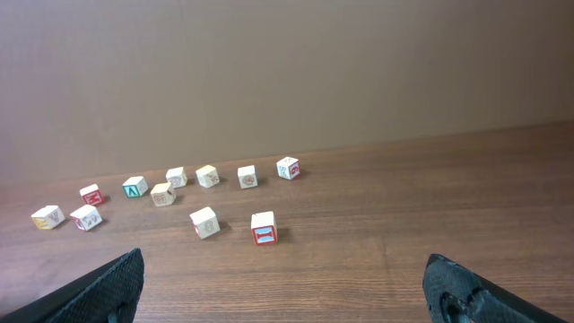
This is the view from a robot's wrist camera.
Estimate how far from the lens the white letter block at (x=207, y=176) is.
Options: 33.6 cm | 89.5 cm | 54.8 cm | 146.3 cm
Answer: 54.8 cm
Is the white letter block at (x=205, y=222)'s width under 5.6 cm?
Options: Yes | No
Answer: Yes
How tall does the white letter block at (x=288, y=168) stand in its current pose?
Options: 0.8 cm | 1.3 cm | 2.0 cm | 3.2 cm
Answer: 3.2 cm
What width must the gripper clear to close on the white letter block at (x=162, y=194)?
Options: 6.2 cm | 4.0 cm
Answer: 4.0 cm
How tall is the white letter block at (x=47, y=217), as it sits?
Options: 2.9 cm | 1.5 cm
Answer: 2.9 cm
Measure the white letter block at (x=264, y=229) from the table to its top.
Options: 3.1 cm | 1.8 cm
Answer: 3.1 cm
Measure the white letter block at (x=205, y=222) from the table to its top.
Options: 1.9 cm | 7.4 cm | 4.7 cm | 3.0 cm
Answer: 3.0 cm
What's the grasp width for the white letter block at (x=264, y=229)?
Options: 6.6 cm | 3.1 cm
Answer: 3.1 cm
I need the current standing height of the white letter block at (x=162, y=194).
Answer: 3.0 cm
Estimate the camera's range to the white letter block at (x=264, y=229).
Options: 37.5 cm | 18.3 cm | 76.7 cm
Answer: 37.5 cm
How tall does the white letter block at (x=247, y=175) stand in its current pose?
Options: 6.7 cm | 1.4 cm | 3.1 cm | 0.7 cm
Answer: 3.1 cm
